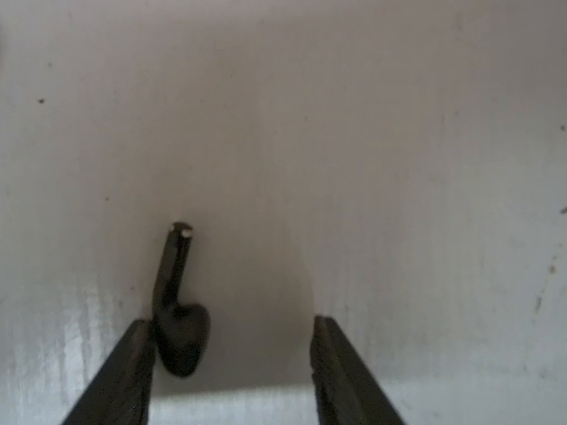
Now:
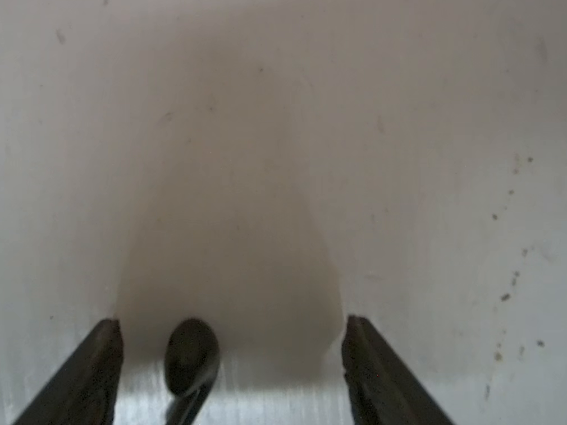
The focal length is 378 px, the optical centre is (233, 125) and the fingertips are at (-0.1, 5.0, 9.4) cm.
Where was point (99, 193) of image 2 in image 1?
[163, 72]
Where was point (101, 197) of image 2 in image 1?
[165, 77]
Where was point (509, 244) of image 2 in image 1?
out of view
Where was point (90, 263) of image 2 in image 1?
[149, 146]
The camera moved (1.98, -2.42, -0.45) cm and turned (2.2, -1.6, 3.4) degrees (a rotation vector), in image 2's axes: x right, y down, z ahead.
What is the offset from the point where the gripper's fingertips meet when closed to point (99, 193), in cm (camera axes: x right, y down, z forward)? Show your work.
Match in image 1: (163, 72)
Lens distortion: small
Corrected for the turn = (163, 72) rotated by (-2.2, 1.6, -3.4) degrees = (172, 91)
Disparity in y = 91 − 193 = -102 px
Pixels from centre = 91 − 125 = -34 px
Depth = (focal length × move down − pixels from centre × move ahead) ÷ disparity = (378 × (-2.42) − (-34) × (-0.45)) ÷ (-102) = (-914.76 − 15.3) ÷ (-102) = -930.06 ÷ (-102) = 9.1 cm
Right of the camera ≈ -3.3 cm
Down from the camera ≈ 1.5 cm
Offset = (right, down, depth) − fingertips = (-3.3, 1.5, 9.1) − (-0.1, 5.0, 9.4) = (-3.2, -3.5, -0.3) cm
Between the fingers? no
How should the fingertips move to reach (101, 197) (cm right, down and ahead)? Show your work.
Match in image 1: (165, 77)
Lens distortion: small
Corrected for the turn = (165, 77) rotated by (-2.2, 1.6, -3.4) degrees = (174, 96)
Disparity in y = 96 − 197 = -101 px
Pixels from centre = 96 − 125 = -29 px
Depth = (focal length × move down − pixels from centre × move ahead) ÷ disparity = (378 × (-2.42) − (-29) × (-0.45)) ÷ (-101) = (-914.76 − 13.05) ÷ (-101) = -927.81 ÷ (-101) = 9.2 cm
Right of the camera ≈ -3.2 cm
Down from the camera ≈ 1.6 cm
Offset = (right, down, depth) − fingertips = (-3.2, 1.6, 9.2) − (-0.1, 5.0, 9.4) = (-3.1, -3.4, -0.2) cm
Between the fingers? no
